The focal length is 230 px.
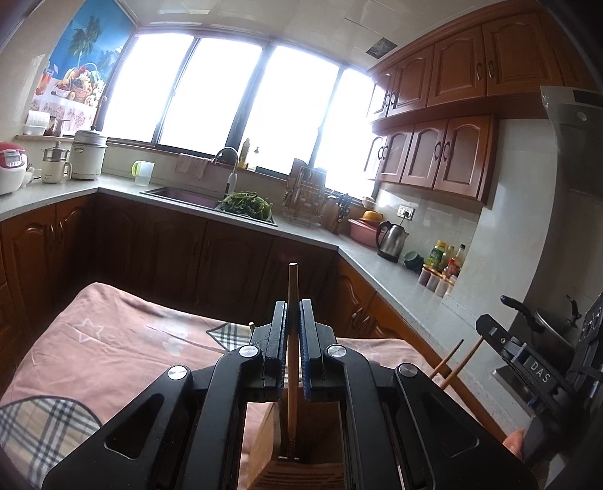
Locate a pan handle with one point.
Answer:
[524, 313]

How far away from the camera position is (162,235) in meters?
1.107

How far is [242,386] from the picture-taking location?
6.4cm

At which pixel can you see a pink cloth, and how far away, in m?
(113, 358), 0.245 m

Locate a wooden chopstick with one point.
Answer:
[292, 286]

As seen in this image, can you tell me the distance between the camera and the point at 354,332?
0.922m

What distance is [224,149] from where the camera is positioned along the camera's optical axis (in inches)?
57.87

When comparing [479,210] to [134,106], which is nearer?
[479,210]

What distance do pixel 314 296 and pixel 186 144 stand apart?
1549 millimetres

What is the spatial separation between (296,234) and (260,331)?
113.7cm

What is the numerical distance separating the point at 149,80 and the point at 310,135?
5.167ft

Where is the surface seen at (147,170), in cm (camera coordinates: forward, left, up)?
(128.9, 95.6, 51.6)

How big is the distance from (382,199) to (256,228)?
4.191 feet

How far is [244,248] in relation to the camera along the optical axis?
47.46 inches

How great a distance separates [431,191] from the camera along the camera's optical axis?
3.460 ft

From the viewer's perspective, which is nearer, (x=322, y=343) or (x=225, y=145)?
(x=322, y=343)

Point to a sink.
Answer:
[180,196]

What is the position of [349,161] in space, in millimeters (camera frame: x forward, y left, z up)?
(1917, -525, 760)

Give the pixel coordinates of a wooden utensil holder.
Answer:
(264,444)

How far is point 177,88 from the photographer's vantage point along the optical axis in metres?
1.477

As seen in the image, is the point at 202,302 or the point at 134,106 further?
the point at 134,106

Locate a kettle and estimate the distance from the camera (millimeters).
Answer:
(392, 241), 1359 millimeters

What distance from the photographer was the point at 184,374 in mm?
63
